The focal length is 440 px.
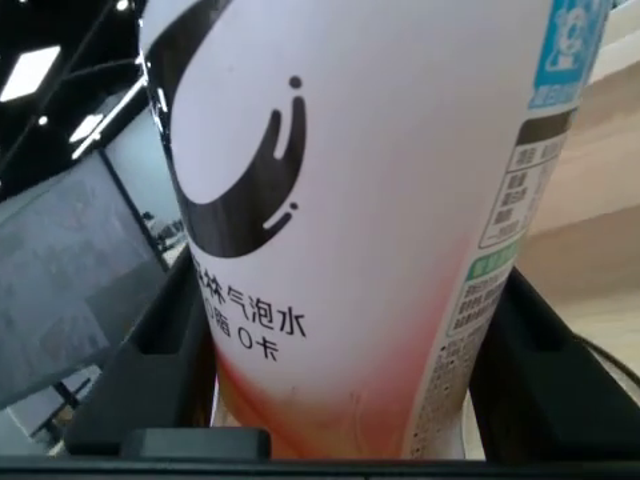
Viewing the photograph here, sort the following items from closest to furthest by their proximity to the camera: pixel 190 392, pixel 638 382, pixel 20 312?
1. pixel 190 392
2. pixel 638 382
3. pixel 20 312

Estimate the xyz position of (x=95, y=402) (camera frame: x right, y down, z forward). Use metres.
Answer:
(-0.037, 0.027, 0.070)

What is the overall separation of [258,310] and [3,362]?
97.1 centimetres

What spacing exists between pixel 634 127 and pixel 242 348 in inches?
18.10

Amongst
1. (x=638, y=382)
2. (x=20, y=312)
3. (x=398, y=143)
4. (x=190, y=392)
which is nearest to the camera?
(x=398, y=143)

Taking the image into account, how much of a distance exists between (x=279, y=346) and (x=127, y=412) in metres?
0.026

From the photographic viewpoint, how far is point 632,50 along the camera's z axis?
291 mm

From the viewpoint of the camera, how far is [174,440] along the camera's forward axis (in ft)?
0.205

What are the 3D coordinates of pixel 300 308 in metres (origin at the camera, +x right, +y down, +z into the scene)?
(-0.003, 0.011, 0.068)

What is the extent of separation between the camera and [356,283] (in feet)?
0.212

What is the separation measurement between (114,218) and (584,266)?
2.034 feet

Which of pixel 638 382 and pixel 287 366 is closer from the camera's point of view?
pixel 287 366

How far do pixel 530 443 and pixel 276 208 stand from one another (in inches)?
2.25

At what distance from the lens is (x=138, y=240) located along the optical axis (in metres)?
0.657

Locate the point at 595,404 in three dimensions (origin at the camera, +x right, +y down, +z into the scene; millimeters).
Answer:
(44, 26, 71)

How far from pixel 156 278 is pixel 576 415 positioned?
66.0 cm

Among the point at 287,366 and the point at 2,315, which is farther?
the point at 2,315

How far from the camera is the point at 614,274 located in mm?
391

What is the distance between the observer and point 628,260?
0.394 m

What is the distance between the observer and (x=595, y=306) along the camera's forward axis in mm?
372

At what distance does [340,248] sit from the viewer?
62 millimetres

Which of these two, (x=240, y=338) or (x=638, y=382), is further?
(x=638, y=382)

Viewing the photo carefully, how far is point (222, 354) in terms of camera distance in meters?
0.085
